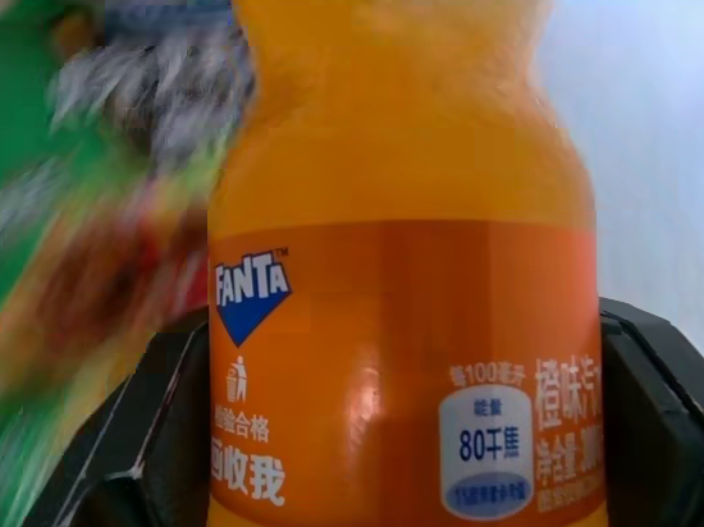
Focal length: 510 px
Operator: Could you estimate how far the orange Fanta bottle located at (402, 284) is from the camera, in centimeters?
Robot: 5.9cm.
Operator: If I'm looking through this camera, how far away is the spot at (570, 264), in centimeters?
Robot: 6.6cm.
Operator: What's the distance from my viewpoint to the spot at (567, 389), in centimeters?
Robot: 6.3cm.
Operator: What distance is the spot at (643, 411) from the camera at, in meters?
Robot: 0.063m.
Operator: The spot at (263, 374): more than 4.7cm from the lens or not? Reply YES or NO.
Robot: YES.
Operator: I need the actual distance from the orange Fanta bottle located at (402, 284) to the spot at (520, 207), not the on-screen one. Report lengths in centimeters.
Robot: 1.8cm.
